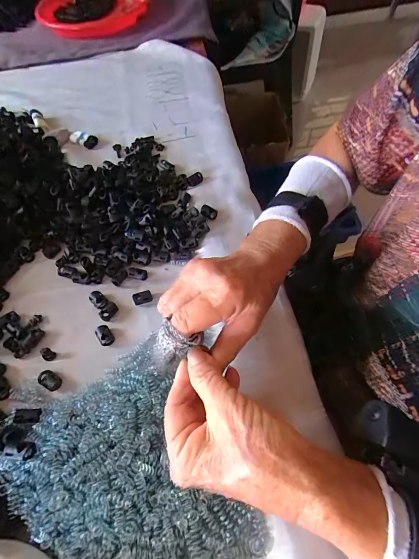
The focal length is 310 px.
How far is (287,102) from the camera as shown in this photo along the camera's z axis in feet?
3.331

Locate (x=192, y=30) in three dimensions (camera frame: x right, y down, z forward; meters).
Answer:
(-0.029, -0.437, 0.536)

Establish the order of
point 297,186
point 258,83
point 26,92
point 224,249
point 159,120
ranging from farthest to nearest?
point 258,83, point 26,92, point 159,120, point 224,249, point 297,186

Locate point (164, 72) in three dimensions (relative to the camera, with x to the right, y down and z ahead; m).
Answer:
(-0.074, -0.339, 0.500)

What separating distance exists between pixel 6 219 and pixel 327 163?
36.7 centimetres

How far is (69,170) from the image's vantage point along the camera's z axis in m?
0.398

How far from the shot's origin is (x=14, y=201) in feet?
1.214

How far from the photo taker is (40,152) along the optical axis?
1.394 feet

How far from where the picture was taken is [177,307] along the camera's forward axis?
23.3 centimetres

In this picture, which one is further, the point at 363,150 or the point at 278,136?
the point at 278,136

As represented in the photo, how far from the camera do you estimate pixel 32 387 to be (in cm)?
28.9

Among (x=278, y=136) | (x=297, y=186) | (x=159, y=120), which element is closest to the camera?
(x=297, y=186)

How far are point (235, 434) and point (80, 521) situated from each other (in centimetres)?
13.8

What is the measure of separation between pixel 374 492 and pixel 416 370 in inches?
4.50

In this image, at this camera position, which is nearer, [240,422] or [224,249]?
[240,422]

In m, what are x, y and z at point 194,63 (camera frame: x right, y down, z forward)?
(-0.025, -0.351, 0.496)

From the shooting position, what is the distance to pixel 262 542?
0.218 metres

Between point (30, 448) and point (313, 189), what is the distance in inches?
12.98

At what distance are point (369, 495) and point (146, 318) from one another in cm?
23.0

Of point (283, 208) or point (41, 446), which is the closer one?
point (41, 446)

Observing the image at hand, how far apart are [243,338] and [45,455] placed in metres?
0.177

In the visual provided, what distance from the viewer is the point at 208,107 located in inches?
18.54

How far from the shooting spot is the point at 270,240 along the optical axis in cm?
27.9
